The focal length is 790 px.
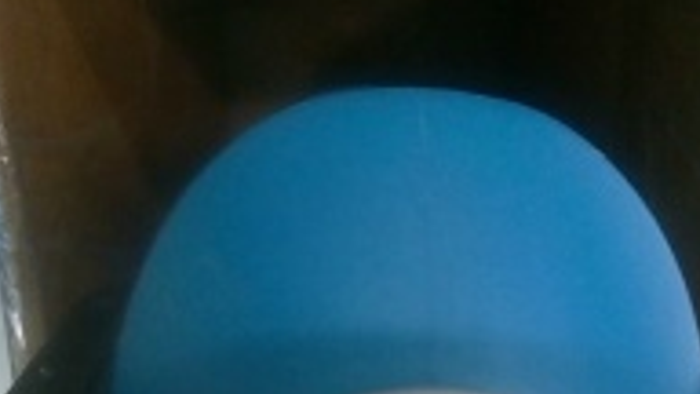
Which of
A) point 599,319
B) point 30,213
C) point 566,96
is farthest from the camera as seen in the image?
point 566,96

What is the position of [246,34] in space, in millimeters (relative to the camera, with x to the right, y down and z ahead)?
(-34, -52, 261)

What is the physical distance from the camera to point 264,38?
0.26m

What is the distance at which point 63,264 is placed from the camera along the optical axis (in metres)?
0.10

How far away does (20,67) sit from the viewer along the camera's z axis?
0.354ft

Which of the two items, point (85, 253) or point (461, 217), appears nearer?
point (461, 217)

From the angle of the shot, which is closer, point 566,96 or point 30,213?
point 30,213

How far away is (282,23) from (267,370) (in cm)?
20.3

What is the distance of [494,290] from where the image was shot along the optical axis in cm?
7.4

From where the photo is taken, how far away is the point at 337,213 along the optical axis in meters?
0.08

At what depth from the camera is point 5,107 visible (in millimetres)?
103

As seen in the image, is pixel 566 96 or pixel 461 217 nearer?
pixel 461 217

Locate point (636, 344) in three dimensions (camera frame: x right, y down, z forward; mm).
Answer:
(27, 14, 77)

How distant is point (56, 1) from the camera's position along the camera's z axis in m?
0.12

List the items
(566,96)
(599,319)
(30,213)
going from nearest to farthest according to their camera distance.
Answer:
(599,319) < (30,213) < (566,96)

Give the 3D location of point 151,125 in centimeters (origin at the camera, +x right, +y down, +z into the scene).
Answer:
(-4.3, -1.5, 16.9)

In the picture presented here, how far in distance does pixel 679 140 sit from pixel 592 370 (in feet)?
0.21

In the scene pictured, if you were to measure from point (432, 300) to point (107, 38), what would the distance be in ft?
0.31

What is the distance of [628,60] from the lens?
5.83 inches

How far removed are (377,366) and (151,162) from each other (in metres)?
0.11

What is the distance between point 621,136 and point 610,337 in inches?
3.21

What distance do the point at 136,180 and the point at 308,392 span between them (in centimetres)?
9.7

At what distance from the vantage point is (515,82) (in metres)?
0.25
